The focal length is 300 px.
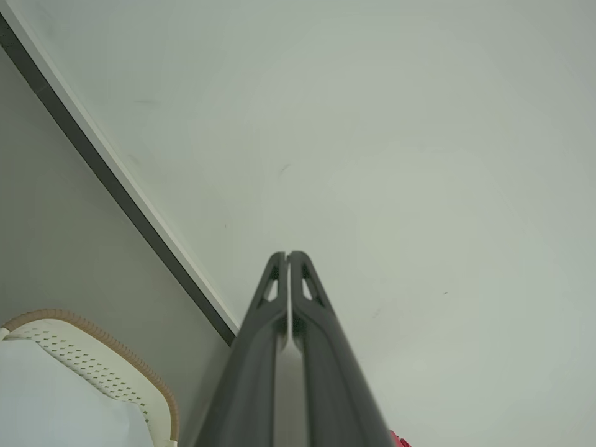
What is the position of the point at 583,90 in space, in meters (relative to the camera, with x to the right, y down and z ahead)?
(0.443, -0.207, 0.478)

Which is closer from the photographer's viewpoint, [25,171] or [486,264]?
[25,171]

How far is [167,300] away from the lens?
0.70m

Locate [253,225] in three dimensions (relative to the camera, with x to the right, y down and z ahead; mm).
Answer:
(-97, 5, 657)

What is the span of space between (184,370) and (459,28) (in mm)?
839

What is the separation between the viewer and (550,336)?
0.73m

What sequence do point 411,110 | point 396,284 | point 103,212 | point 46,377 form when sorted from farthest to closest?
point 396,284, point 103,212, point 411,110, point 46,377

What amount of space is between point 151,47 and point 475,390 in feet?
3.79

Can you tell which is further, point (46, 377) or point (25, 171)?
point (25, 171)

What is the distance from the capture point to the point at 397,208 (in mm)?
611

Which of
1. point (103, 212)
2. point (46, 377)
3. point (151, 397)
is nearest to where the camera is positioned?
point (46, 377)

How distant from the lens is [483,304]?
71.1cm

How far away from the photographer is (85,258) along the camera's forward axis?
21.30 inches

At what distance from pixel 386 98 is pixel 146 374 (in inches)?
22.54

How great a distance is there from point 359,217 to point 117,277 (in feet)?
1.67

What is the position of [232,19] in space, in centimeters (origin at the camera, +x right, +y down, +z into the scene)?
(-10.2, -31.8, 47.1)

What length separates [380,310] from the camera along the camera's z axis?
29.50 inches

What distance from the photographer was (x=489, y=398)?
883mm

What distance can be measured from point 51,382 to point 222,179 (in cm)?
42.6

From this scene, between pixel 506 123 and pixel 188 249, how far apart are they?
673mm

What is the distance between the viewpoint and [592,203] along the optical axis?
0.56 metres

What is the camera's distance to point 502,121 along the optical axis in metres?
0.51

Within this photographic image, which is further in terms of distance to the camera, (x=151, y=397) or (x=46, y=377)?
(x=151, y=397)
